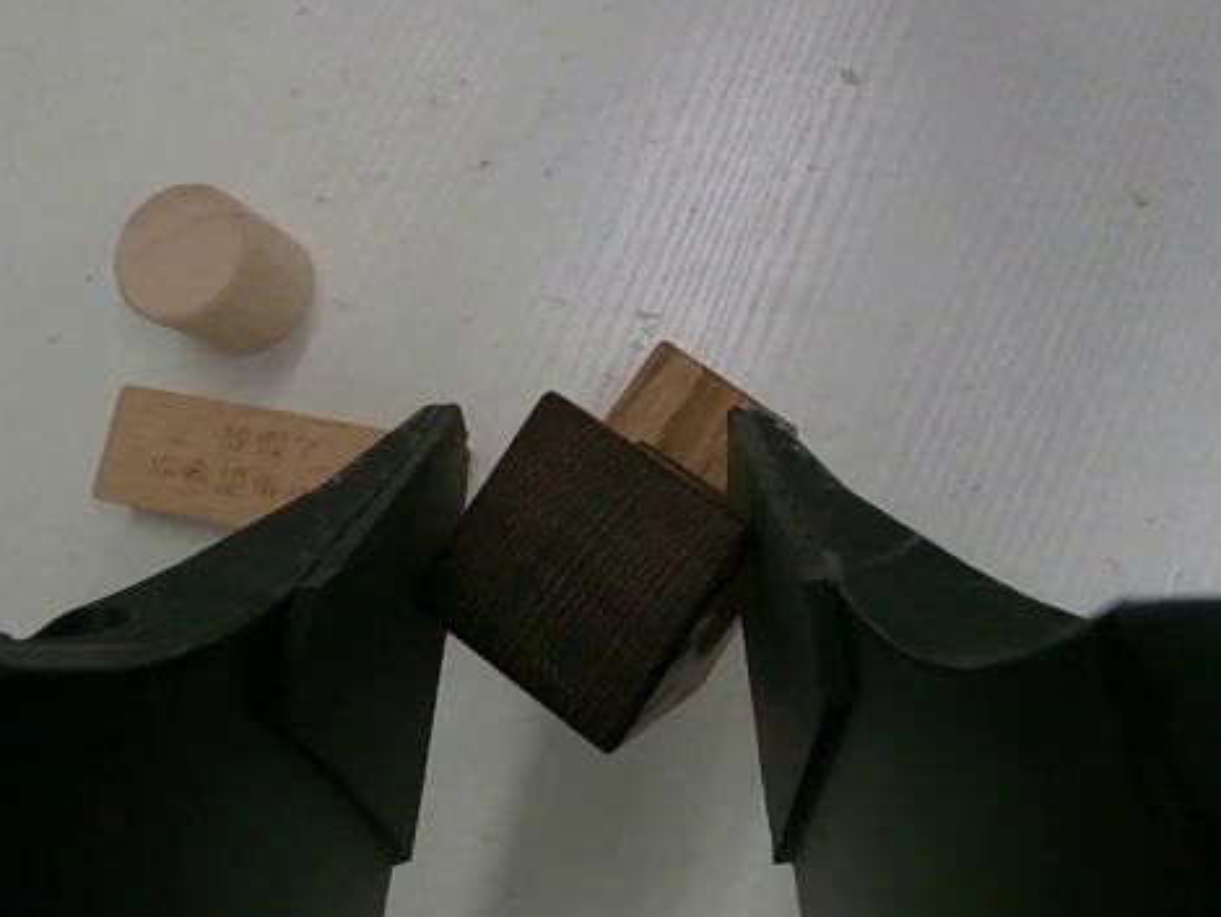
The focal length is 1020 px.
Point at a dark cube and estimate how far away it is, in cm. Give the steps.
Location: (585, 572)
Edge pixels: (516, 681), (670, 462)
Size in pixels = √((670 - 516)² + (681 - 462)²) = 268 px
Real size ≈ 3.0 cm
Depth = focal length · real size / size in pixels = 1020 · 3.0 / 268 = 11.4 cm
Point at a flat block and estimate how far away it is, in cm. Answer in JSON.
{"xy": [229, 455], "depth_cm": 20.5}
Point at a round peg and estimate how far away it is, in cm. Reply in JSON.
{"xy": [214, 266], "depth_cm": 19.9}
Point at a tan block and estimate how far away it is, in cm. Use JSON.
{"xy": [681, 409], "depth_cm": 17.7}
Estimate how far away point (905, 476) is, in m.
0.197
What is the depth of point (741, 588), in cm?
12.7
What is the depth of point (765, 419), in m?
0.138
